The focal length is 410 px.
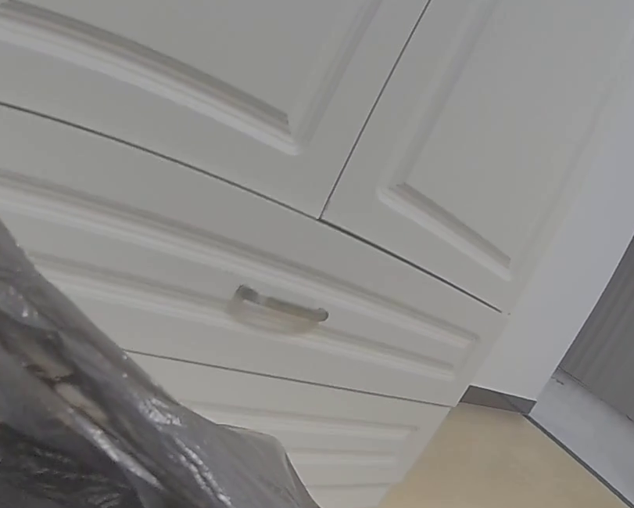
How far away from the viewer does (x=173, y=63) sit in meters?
0.316

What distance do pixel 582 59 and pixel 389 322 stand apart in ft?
1.545

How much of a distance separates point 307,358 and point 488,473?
37.96 inches

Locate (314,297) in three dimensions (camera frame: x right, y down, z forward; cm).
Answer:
(-0.3, 4.6, 44.3)

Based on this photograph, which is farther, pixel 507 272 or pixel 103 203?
pixel 507 272

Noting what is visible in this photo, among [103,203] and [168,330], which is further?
[168,330]

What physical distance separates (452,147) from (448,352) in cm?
29.5

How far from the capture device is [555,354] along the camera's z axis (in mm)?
1895

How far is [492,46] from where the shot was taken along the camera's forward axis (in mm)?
445

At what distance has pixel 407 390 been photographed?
56.8 cm

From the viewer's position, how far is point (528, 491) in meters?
1.051

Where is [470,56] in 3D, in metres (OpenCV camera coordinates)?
(0.166, -0.226, 0.436)

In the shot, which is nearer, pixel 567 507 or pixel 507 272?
pixel 507 272

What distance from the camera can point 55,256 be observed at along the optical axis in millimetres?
311

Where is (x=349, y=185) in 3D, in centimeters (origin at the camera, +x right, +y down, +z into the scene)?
(3.3, -7.1, 42.3)

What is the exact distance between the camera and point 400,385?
0.556 metres

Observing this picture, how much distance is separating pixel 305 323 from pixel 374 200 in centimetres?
15.3

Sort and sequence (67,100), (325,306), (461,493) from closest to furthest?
(67,100) → (325,306) → (461,493)

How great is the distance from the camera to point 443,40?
0.416m

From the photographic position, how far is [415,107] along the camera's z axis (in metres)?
0.428

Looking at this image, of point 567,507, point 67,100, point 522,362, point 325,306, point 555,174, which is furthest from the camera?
point 522,362

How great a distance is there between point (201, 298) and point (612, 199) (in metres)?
1.973

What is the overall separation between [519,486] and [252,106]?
1300 millimetres
